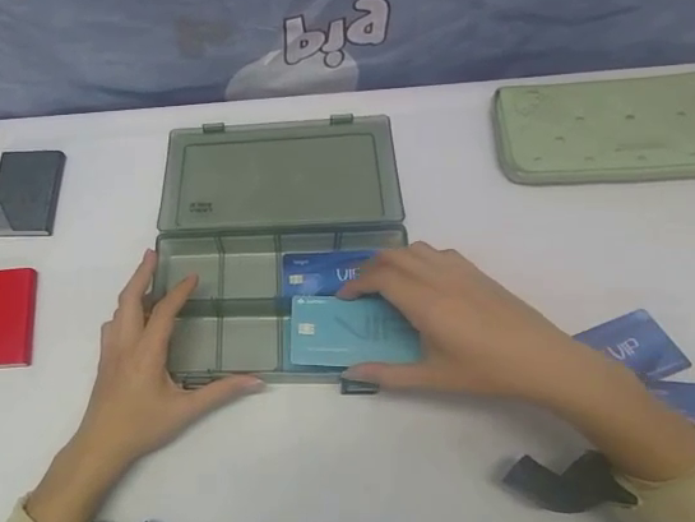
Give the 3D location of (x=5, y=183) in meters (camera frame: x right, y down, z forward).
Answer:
(-0.322, -0.086, 0.527)

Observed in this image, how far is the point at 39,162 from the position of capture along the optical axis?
53.9cm

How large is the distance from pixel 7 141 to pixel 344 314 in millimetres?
393

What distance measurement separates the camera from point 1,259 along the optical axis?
501 mm

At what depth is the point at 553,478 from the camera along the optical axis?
1.338ft

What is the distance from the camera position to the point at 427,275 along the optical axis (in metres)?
0.38

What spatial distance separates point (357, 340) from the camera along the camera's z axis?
41.8 cm

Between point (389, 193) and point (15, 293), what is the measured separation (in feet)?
1.09

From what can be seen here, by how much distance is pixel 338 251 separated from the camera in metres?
0.51

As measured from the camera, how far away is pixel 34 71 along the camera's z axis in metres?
0.55

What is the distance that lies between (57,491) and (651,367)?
0.43 m

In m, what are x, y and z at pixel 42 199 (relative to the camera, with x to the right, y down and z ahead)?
(-0.280, -0.066, 0.520)

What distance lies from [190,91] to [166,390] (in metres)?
0.36

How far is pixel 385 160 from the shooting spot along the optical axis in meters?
0.54

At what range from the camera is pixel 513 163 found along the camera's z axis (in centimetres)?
54.4

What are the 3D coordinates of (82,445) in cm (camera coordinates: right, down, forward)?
(-17.9, 14.2, 38.1)
